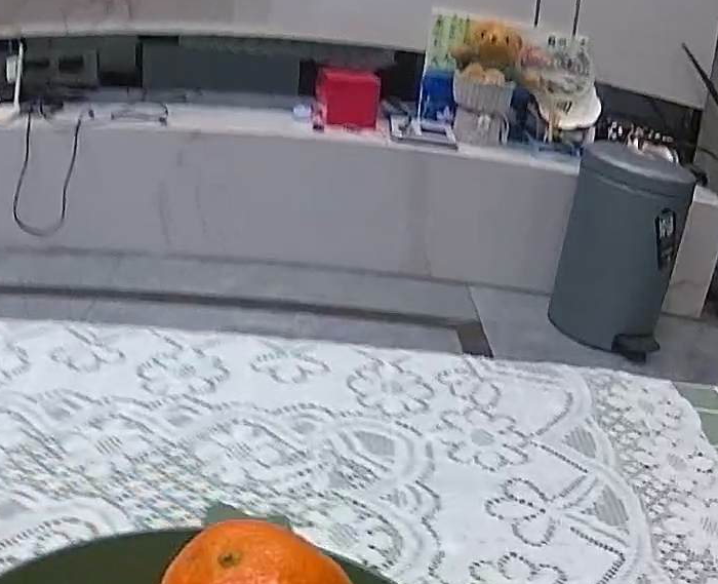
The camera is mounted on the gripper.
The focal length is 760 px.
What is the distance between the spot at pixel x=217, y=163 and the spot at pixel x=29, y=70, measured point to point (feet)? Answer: About 2.0 ft
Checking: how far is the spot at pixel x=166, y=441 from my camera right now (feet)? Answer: About 1.4 ft
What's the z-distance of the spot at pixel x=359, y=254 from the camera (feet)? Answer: About 5.8 ft
